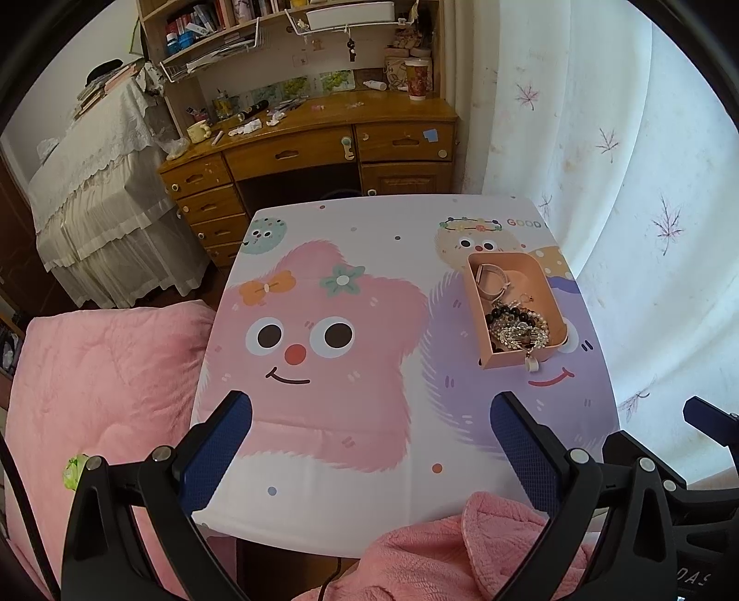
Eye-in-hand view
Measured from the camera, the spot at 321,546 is 26 cm away.
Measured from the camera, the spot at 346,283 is 47 cm away.
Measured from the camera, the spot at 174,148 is 81 cm away.
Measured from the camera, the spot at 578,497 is 5 cm away.
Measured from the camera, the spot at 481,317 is 37 cm away.
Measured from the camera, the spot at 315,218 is 58 cm away.
